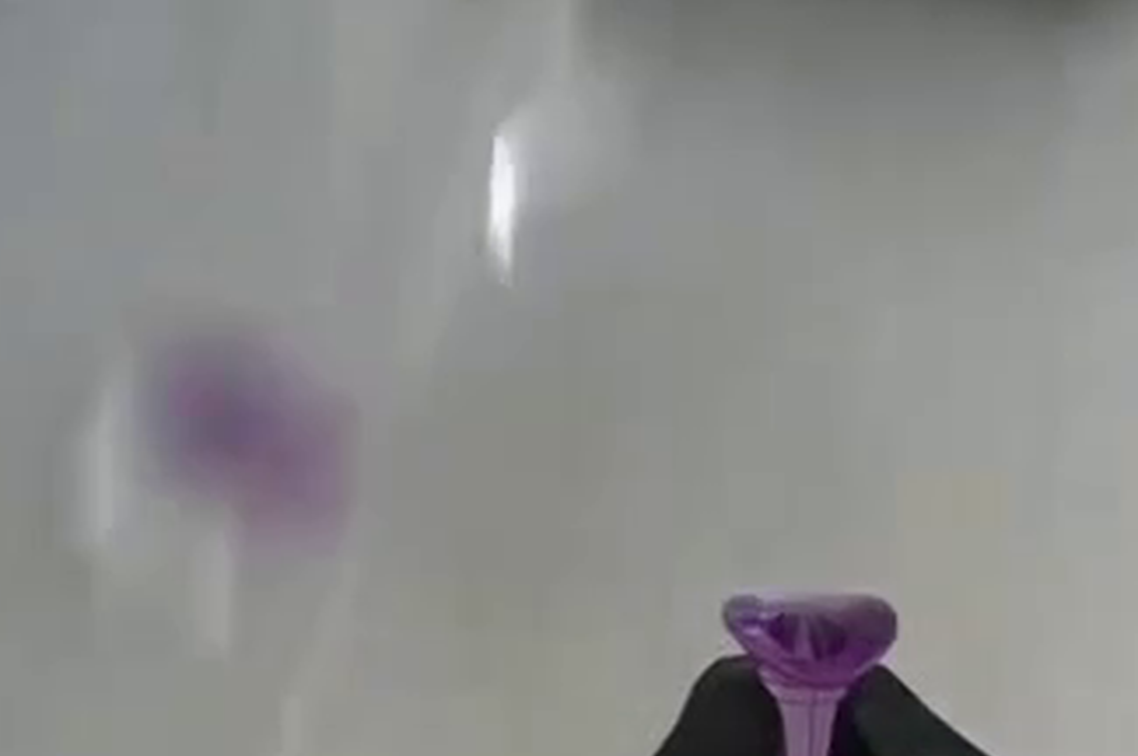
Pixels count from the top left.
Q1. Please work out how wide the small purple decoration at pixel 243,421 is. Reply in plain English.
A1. Roughly 1.4 inches.

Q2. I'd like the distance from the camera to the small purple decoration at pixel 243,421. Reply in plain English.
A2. That's 8.4 inches.

